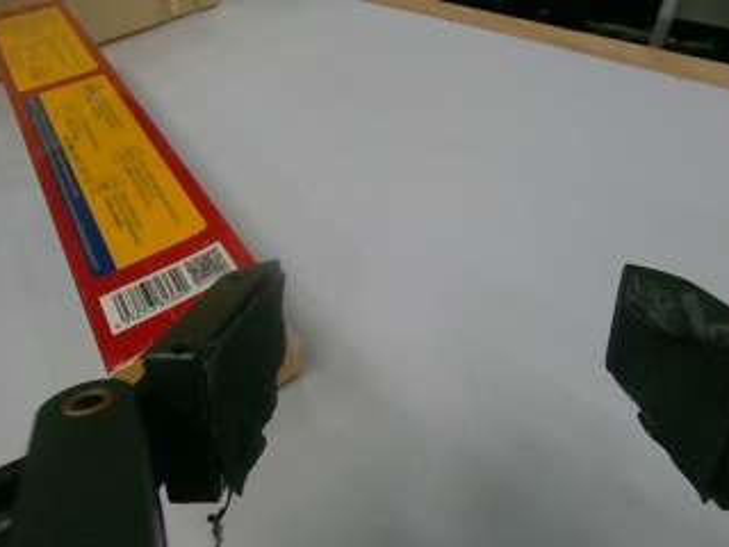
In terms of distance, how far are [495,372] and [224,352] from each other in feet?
0.474

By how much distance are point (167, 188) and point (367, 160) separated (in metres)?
0.135

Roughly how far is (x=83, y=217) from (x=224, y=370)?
14.9cm

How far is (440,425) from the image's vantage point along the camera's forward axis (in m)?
0.181

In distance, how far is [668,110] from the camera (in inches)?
12.85

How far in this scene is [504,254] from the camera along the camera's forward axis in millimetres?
239

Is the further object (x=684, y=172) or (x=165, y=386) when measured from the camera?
(x=684, y=172)

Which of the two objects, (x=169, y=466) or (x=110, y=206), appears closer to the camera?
(x=169, y=466)

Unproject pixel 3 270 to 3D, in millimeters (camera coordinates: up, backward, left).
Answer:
(2, -253, 176)

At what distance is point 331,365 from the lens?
202 millimetres

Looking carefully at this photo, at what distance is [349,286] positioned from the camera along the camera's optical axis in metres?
0.232

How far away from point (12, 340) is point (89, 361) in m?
0.040

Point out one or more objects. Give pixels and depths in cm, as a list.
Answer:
- long box (103, 181): 20.5 cm

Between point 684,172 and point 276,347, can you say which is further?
point 684,172

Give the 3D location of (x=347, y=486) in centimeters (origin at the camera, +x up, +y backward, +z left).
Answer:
(-7.2, -16.8, 0.6)

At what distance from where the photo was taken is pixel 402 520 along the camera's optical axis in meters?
0.159

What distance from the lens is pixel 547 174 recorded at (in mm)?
282

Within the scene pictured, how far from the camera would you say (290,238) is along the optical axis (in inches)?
10.13
